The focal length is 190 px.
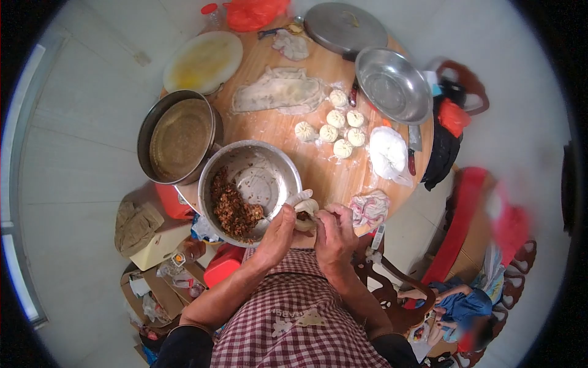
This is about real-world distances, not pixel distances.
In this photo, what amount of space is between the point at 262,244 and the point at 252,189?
1.233 feet

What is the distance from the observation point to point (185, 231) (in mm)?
1128

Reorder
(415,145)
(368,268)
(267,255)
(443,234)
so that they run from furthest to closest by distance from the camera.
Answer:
1. (443,234)
2. (368,268)
3. (415,145)
4. (267,255)

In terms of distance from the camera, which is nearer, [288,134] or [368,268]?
[288,134]

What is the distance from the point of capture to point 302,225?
1.165 ft

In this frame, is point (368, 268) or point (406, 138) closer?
point (406, 138)

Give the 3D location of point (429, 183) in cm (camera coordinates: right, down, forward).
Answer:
(89.6, -3.0, 94.6)

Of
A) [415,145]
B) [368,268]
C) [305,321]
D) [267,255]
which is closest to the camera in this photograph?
[305,321]

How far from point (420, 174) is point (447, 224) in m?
1.13

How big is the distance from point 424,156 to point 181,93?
3.531 ft

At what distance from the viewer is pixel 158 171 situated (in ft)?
2.19

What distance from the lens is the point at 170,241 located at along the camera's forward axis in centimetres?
97.5

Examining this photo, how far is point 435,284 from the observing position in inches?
37.65

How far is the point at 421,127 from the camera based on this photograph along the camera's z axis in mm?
652

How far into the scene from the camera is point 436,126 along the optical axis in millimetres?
741

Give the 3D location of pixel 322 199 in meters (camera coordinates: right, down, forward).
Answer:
(0.127, 0.043, 0.674)

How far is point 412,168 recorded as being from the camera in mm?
645

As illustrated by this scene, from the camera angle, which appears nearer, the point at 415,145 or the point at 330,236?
the point at 330,236

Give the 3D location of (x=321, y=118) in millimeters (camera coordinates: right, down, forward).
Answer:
(129, -266, 676)

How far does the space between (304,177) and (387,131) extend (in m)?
0.37

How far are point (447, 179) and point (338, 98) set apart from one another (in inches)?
53.77

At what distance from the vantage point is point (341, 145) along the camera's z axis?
635 millimetres

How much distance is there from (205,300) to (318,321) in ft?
0.70
